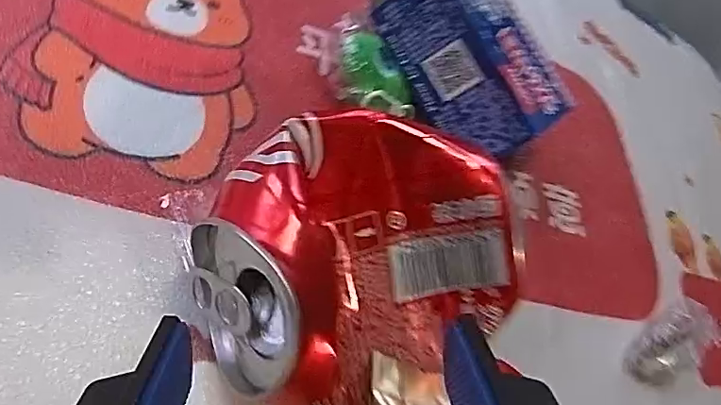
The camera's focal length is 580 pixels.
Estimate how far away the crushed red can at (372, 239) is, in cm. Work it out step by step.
Actual span ≈ 10.0 cm
Endpoints: (225, 370), (475, 149)
Apparent span = √((475 − 225)² + (370 − 149)²) = 334 px
Depth = focal length × actual span / apparent span = 580 × 10.0 / 334 = 17.4 cm
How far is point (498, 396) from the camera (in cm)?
8.4
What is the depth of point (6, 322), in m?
0.148
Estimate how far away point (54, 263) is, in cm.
16.3
